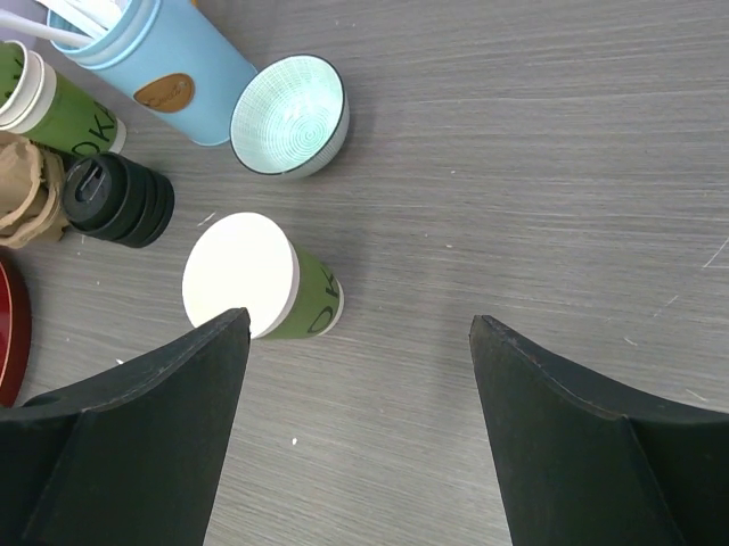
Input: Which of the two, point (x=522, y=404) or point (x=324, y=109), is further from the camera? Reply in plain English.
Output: Depth comparison of point (x=522, y=404) and point (x=324, y=109): the farther is point (x=324, y=109).
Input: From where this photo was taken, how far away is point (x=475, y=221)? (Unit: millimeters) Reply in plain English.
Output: From the lens, point (x=475, y=221) is about 354 millimeters away.
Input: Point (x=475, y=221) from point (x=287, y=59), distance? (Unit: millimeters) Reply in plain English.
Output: In the real scene, point (x=475, y=221) and point (x=287, y=59) are separated by 217 millimeters, point to point.
